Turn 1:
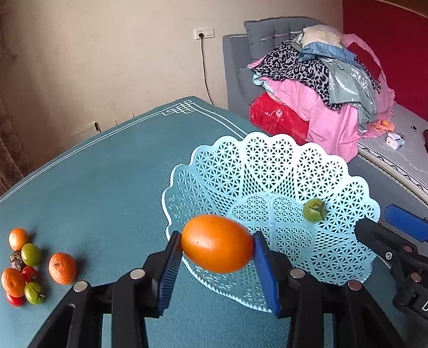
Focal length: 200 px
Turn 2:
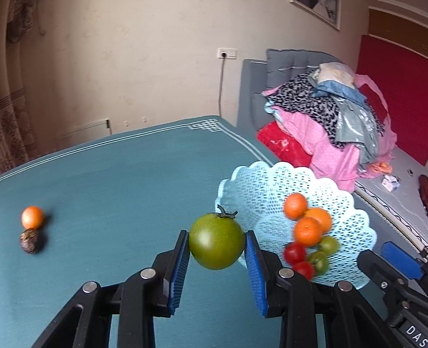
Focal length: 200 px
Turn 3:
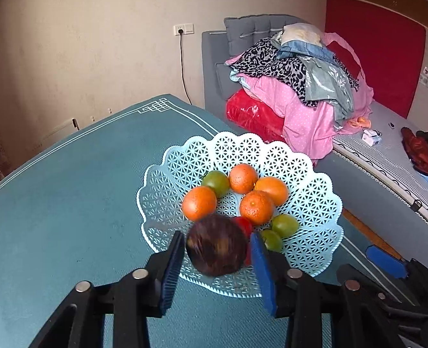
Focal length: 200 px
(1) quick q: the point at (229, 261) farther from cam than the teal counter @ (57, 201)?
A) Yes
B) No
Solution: B) No
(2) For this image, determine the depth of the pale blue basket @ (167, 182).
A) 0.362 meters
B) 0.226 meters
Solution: B) 0.226 meters
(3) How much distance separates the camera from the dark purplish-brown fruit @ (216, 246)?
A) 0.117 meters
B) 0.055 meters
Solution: A) 0.117 meters
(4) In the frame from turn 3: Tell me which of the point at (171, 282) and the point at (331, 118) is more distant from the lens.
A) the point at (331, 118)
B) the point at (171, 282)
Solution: A) the point at (331, 118)
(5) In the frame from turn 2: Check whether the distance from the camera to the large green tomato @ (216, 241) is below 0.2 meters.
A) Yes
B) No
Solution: A) Yes
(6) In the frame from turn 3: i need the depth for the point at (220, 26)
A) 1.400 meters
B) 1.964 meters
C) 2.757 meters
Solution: A) 1.400 meters
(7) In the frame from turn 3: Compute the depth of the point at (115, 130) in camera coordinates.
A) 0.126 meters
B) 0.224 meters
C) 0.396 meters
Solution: C) 0.396 meters
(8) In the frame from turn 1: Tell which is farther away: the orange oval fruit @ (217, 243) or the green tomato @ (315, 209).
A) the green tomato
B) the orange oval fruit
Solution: A) the green tomato
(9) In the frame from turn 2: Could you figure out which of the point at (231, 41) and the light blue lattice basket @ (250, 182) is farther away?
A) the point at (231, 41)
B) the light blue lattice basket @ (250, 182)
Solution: A) the point at (231, 41)
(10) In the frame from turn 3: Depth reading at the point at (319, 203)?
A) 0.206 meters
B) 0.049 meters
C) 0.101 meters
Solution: A) 0.206 meters
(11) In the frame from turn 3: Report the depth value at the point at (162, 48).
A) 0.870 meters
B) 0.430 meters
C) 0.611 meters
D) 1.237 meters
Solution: D) 1.237 meters
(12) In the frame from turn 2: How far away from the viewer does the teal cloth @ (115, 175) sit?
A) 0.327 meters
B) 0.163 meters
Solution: A) 0.327 meters
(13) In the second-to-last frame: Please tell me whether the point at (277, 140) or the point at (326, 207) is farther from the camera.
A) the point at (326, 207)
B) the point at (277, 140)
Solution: B) the point at (277, 140)
